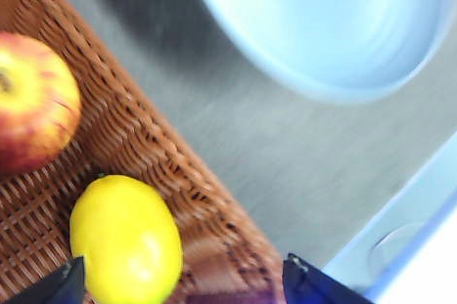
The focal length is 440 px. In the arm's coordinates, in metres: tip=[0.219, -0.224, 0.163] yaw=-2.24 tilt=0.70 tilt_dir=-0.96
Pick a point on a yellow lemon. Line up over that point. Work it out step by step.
Yellow lemon: at (124, 236)
Where the gripper would land: (143, 290)
Gap right in the picture ≈ -0.010 m
Gap up in the picture ≈ 0.026 m
Picture right, in the arm's axes = (cos(yaw), sin(yaw)) = (cos(-2.24), sin(-2.24)) = (-0.620, -0.784)
Picture up, in the arm's axes = (-sin(yaw), cos(yaw)) = (0.784, -0.620)
Move = gap right × picture right + gap up × picture up = -0.010 × (-0.620, -0.784) + 0.026 × (0.784, -0.620) = (0.027, -0.008) m
Goal = tip + move = (0.219, -0.224) + (0.027, -0.008) = (0.246, -0.232) m
Distance to move = √(0.027² + (-0.008)²) = 0.028 m
Lined up already (within 0.02 m)? 0.028 ≥ 0.02, so no
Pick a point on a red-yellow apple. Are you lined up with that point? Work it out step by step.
Red-yellow apple: at (3, 96)
Where the gripper would land: (143, 290)
Gap right in the picture ≈ -0.072 m
Gap up in the picture ≈ 0.089 m
Picture right, in the arm's axes = (cos(yaw), sin(yaw)) = (cos(-2.24), sin(-2.24)) = (-0.620, -0.784)
Picture up, in the arm's axes = (-sin(yaw), cos(yaw)) = (0.784, -0.620)
Move = gap right × picture right + gap up × picture up = -0.072 × (-0.620, -0.784) + 0.089 × (0.784, -0.620) = (0.114, 0.001) m
Goal = tip + move = (0.219, -0.224) + (0.114, 0.001) = (0.333, -0.223) m
Distance to move = √(0.114² + 0.001²) = 0.114 m
Lined up (within 0.02 m)? 0.114 ≥ 0.02, so no
